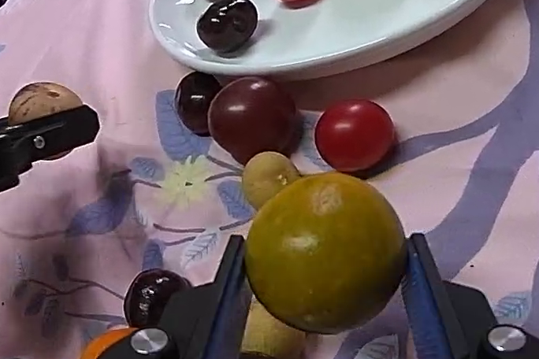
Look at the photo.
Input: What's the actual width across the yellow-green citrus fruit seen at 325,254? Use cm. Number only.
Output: 3.9
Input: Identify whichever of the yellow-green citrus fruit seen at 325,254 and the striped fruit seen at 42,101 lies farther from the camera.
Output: striped fruit
